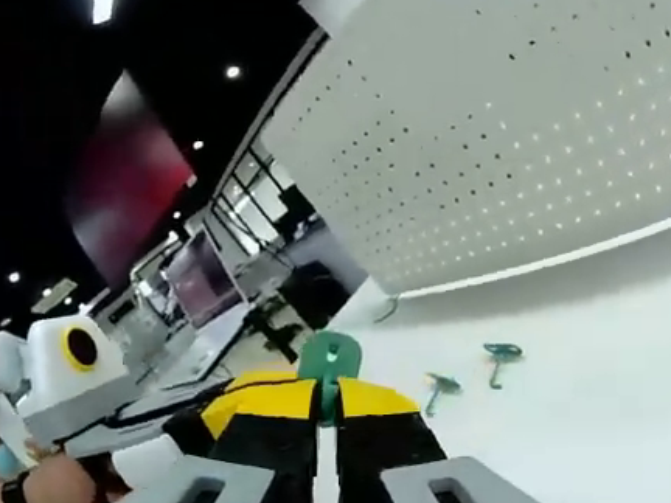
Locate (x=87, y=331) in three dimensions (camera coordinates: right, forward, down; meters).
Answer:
(-0.144, 0.148, 0.050)

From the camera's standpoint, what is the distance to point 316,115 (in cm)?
42.2

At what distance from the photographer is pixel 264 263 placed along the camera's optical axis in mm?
5214

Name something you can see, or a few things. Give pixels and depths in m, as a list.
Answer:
- green hook (326, 360): 0.131 m

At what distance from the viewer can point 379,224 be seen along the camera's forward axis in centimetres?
48.5

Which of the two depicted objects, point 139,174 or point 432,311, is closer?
point 432,311

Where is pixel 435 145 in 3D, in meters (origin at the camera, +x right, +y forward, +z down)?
(0.114, 0.344, -0.118)

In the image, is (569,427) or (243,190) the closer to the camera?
(569,427)

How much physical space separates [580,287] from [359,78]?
339 millimetres

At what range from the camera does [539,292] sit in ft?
1.045

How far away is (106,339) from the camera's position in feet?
0.527

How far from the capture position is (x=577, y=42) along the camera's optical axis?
0.586 ft

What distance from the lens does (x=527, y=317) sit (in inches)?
12.03

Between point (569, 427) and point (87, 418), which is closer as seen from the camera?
point (87, 418)

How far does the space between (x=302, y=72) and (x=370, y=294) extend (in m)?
3.911

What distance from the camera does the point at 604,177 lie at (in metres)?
0.236

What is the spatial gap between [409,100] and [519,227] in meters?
0.193

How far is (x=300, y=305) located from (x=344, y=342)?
2809 millimetres
